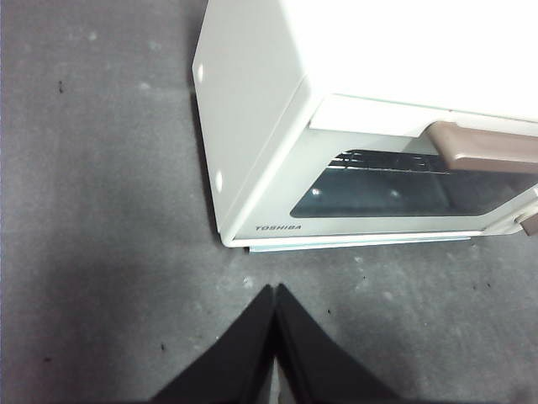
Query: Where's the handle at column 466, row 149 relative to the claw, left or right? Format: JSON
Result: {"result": "right"}
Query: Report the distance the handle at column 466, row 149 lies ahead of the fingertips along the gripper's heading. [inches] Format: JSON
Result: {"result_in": 4.1}
